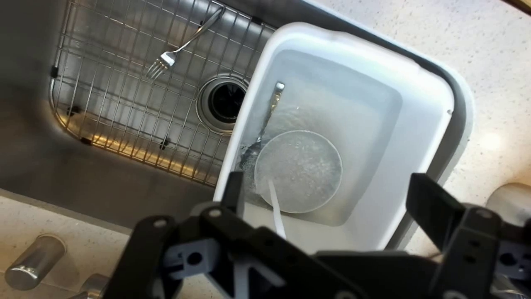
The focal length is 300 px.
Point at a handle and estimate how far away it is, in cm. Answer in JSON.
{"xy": [218, 13], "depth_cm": 58.6}
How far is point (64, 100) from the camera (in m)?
0.618
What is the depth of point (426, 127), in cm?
50.5
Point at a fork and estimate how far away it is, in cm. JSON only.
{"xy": [164, 61], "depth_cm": 60.2}
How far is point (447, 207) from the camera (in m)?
0.126
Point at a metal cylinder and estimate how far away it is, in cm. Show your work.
Location: (32, 266)
Opposite edges: (24, 252), (46, 273)
Apparent size = √((46 − 24)² + (273 − 252)²) = 30 px
Physical size ≈ 4.3 cm
Distance = focal length × physical size ÷ apparent size = 300 × 4.3 ÷ 30 = 43.0 cm
